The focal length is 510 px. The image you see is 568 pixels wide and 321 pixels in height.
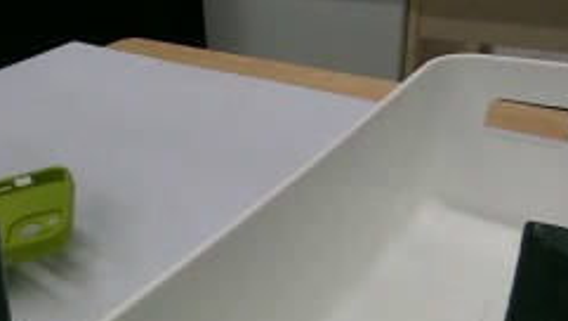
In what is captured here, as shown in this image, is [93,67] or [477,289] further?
[93,67]

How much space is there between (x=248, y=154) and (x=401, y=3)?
124.6 centimetres

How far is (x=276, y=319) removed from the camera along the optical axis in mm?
209

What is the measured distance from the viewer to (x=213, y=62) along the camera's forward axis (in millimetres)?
658

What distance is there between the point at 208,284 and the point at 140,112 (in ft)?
1.173

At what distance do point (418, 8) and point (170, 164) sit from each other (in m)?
1.293

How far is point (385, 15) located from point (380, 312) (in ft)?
4.654

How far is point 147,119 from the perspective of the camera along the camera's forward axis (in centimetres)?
47.5

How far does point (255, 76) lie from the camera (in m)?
0.600

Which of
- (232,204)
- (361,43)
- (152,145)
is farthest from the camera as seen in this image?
(361,43)

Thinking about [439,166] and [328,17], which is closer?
[439,166]

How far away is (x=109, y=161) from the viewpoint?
1.332ft

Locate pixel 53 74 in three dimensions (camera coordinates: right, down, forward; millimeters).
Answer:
(-285, -107, 609)

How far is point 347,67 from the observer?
1710 mm

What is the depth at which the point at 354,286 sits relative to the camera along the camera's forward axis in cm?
26.5

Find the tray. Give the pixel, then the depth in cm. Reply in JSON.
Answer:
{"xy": [371, 312], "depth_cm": 25.4}

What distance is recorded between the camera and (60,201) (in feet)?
0.959

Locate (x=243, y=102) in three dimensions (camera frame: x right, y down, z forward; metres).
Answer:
(-0.039, -0.054, 0.492)
